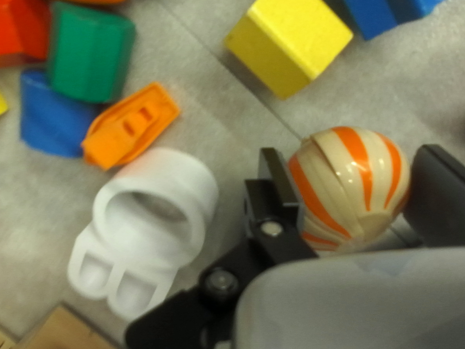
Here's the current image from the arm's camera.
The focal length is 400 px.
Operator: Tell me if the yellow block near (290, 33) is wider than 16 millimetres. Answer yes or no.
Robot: yes
